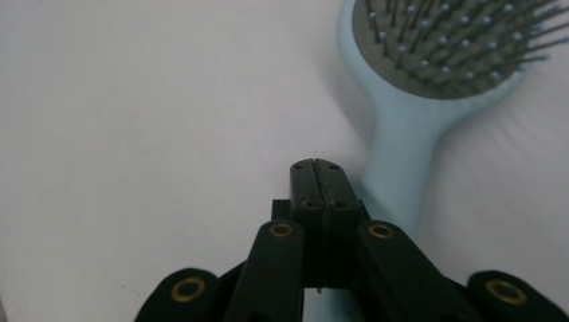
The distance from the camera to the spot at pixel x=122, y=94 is 0.14 m.
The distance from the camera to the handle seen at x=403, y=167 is 0.08 m.
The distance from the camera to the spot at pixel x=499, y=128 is 0.11 m.
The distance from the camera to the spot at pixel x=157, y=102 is 0.14 m.
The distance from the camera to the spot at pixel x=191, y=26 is 0.14 m.
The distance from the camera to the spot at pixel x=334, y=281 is 0.07 m.
